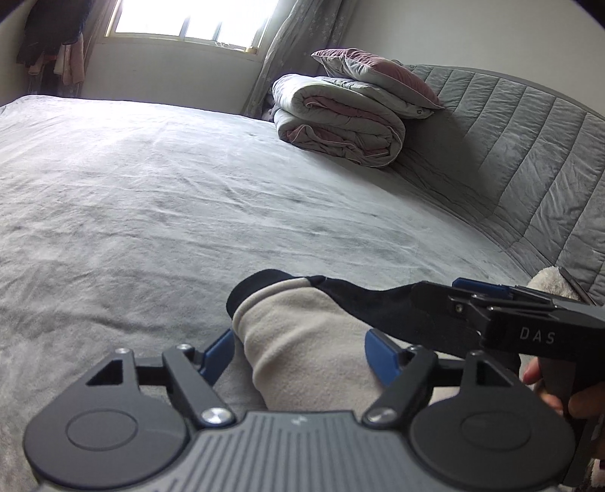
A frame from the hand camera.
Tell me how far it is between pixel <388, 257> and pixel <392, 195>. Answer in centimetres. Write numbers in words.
forty-two centimetres

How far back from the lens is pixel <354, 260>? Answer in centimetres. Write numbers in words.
thirty-eight centimetres

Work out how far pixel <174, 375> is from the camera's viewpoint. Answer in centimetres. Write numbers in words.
eight centimetres

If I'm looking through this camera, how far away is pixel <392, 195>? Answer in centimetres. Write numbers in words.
seventy-seven centimetres

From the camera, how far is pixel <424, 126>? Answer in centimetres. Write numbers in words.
one hundred eight centimetres

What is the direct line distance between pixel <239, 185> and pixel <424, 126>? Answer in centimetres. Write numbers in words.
one hundred three centimetres

